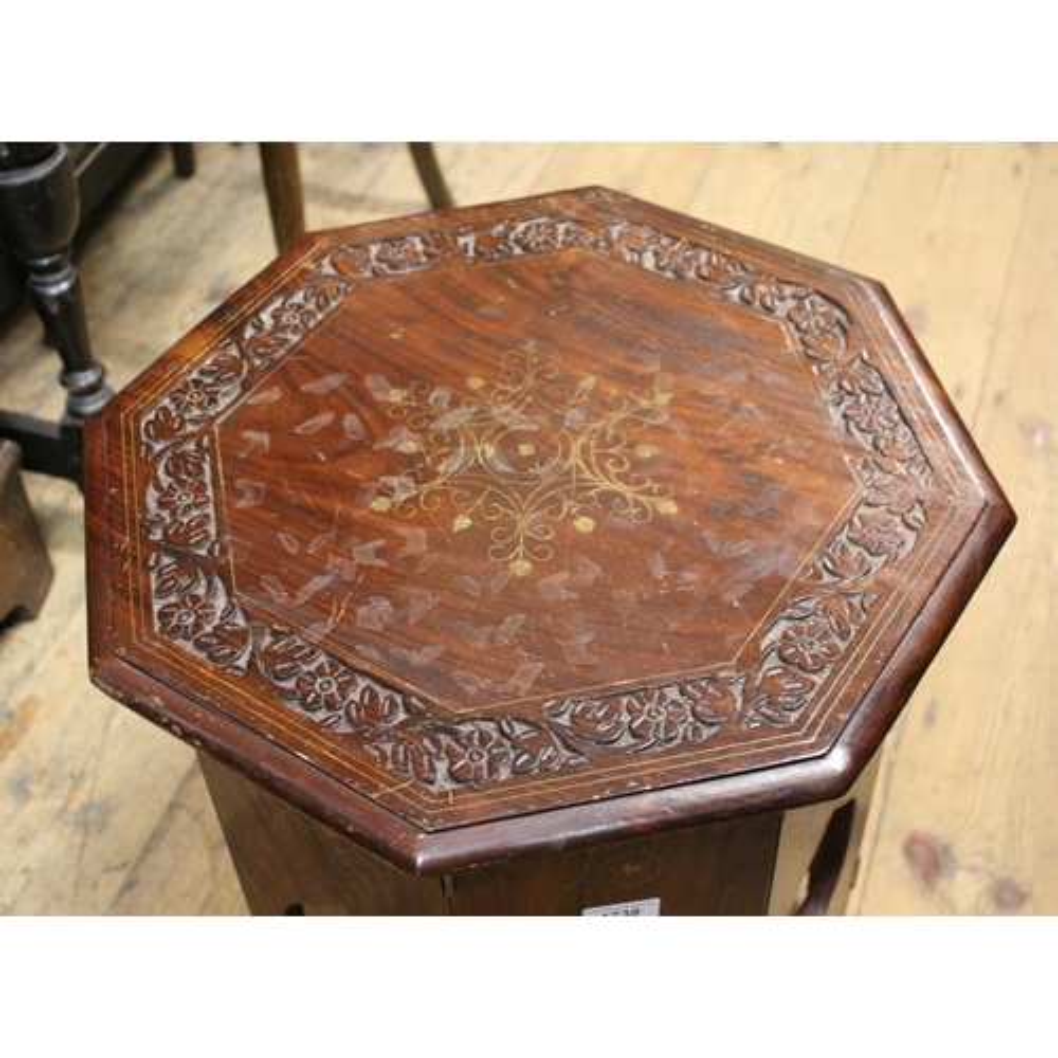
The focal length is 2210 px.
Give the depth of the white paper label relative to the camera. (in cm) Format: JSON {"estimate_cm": 110.5}
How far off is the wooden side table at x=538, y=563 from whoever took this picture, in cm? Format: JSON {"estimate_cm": 108.4}
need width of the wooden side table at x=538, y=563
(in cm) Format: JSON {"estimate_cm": 45.5}
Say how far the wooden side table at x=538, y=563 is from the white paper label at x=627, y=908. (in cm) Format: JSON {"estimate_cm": 18.0}
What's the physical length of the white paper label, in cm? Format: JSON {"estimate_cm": 3.8}
